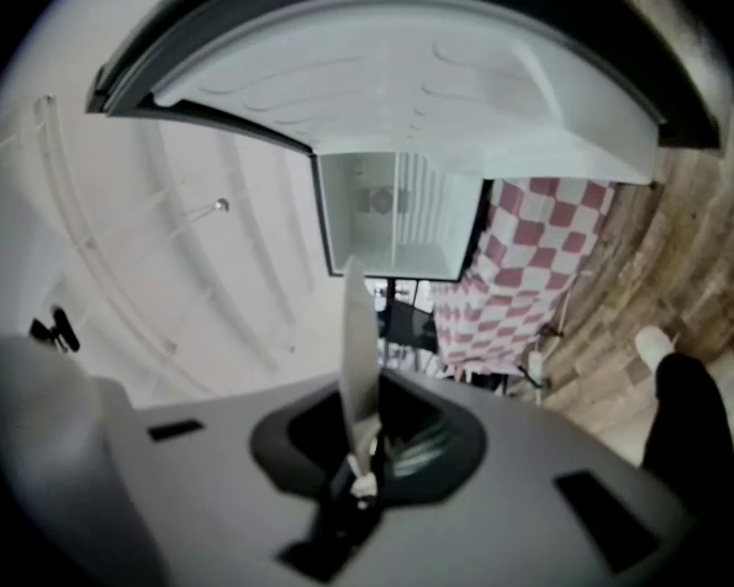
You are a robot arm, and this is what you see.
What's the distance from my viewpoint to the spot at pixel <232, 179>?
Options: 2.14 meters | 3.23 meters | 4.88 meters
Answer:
2.14 meters
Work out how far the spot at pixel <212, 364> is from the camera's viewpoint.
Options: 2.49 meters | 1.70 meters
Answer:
2.49 meters
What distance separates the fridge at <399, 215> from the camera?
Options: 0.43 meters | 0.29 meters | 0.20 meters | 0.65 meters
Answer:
0.65 meters
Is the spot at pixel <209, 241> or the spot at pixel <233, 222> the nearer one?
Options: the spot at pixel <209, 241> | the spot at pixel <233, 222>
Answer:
the spot at pixel <209, 241>
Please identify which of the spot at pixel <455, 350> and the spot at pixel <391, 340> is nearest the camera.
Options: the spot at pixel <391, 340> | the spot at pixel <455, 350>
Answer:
the spot at pixel <455, 350>
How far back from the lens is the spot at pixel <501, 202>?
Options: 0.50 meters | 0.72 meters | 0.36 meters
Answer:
0.36 meters
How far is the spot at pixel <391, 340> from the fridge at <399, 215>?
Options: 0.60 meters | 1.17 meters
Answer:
1.17 meters
